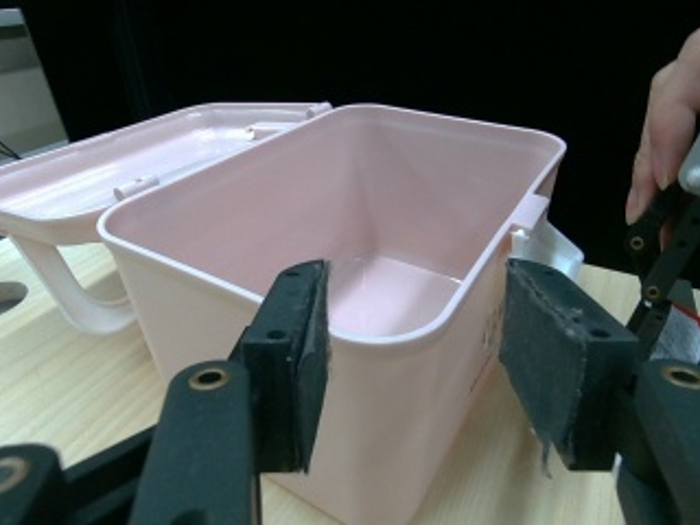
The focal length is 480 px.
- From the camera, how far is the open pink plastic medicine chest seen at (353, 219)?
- Along the camera's viewing axis, the open pink plastic medicine chest seen at (353, 219) is 38.7 cm out.
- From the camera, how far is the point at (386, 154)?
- Along the camera's viewing axis, the point at (386, 154) is 35.4 cm out.
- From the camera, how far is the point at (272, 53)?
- Along the camera's viewing axis, the point at (272, 53) is 117.9 cm out.
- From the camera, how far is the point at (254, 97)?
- Along the camera's viewing axis, the point at (254, 97) is 127.8 cm out.
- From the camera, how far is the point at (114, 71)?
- Along the camera's viewing axis, the point at (114, 71) is 128.3 cm out.
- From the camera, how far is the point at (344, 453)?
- Along the camera's viewing axis, the point at (344, 453) is 17.7 cm out.
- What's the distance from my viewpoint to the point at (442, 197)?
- From where the picture was taken, the point at (442, 197) is about 34.7 cm away.
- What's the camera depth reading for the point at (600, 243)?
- The scene depth at the point at (600, 243) is 102.6 cm.
